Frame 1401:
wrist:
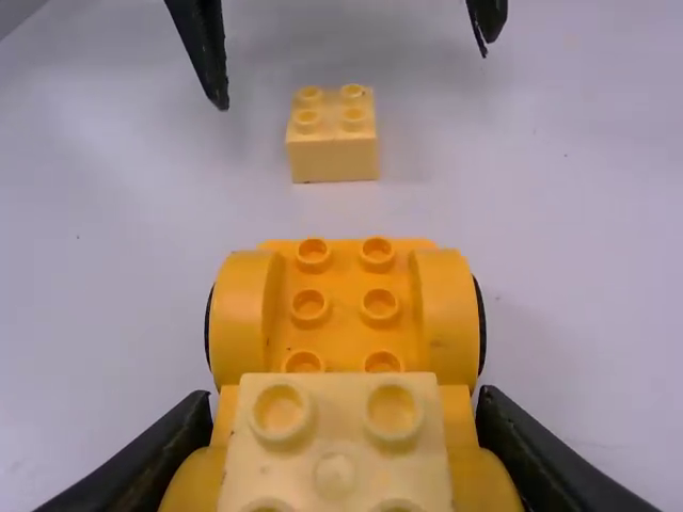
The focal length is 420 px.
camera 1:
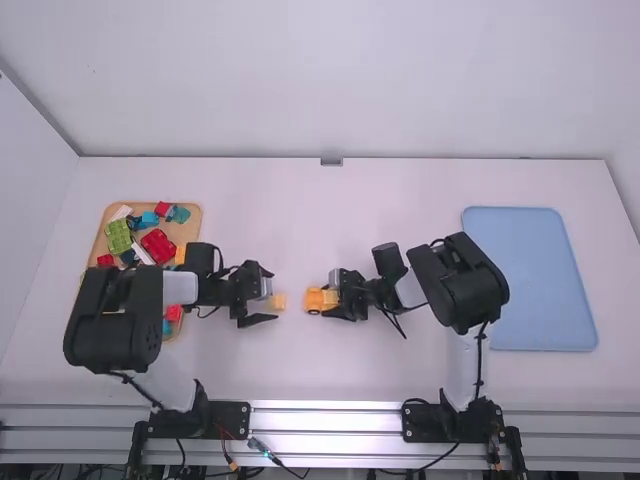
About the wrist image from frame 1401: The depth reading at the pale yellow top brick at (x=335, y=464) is 59 millimetres.
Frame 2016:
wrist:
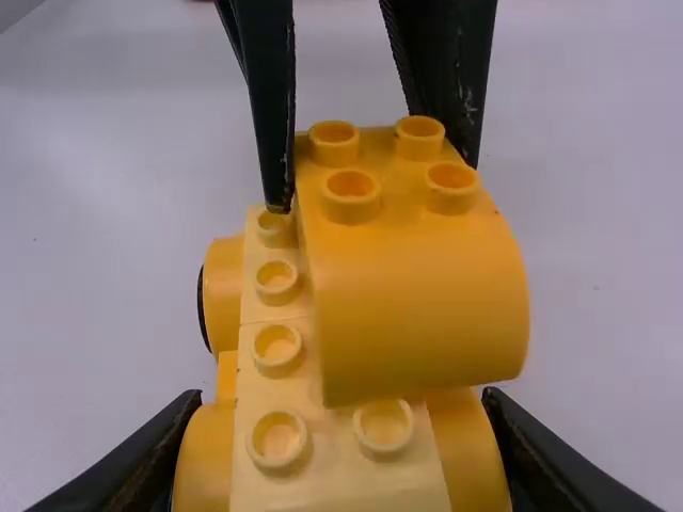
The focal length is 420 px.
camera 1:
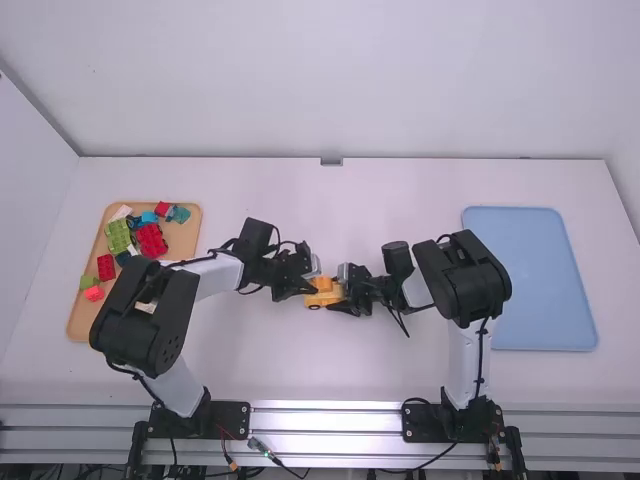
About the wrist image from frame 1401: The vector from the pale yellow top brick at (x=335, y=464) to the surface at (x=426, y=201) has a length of 108 millimetres.
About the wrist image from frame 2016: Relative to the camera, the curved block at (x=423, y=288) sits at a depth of 62 millimetres.
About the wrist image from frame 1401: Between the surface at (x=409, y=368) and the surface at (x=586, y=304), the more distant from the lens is the surface at (x=586, y=304).
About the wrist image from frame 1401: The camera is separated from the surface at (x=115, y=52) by 246 millimetres.
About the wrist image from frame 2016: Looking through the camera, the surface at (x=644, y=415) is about 103 millimetres away.
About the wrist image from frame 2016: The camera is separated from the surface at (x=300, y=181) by 75 millimetres.
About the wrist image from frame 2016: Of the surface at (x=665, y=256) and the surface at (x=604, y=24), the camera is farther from the surface at (x=604, y=24).
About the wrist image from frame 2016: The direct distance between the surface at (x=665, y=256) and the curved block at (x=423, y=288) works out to 121 millimetres.
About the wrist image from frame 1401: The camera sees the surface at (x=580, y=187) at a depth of 148 millimetres.
